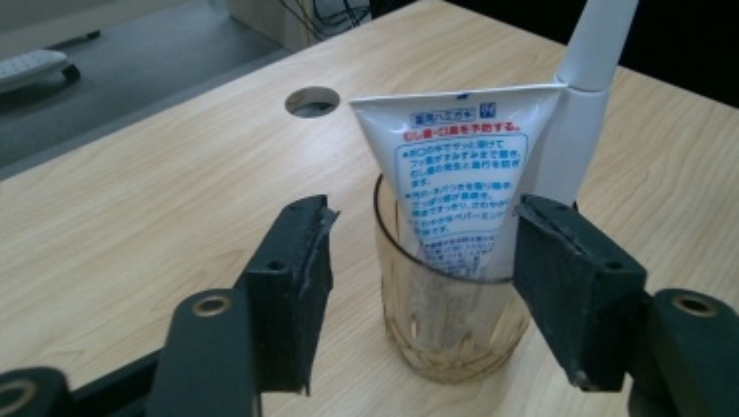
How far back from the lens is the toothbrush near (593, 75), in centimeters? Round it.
15 cm.
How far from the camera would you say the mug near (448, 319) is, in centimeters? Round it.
17 cm.
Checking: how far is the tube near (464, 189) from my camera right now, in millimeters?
144 mm.
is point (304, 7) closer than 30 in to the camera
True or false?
False.
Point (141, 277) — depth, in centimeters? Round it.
27 cm.
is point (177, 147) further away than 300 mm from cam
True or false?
True.
